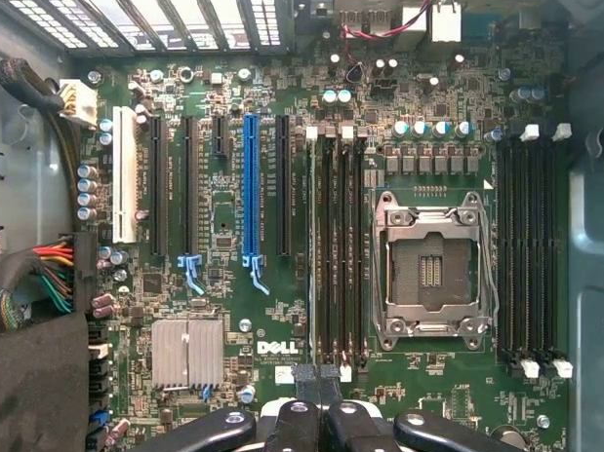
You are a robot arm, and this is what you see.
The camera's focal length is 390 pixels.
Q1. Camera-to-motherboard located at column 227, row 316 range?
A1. 25.3 cm

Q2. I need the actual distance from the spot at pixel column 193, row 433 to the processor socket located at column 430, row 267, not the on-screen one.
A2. 20.2 cm

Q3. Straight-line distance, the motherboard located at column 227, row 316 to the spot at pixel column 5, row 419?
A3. 12.2 cm

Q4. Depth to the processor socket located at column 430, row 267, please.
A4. 25.0 cm

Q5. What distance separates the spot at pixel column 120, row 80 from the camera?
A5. 25.4 cm

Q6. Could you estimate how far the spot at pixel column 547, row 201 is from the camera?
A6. 25.0 cm

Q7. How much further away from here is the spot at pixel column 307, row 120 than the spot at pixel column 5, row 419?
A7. 8.9 cm

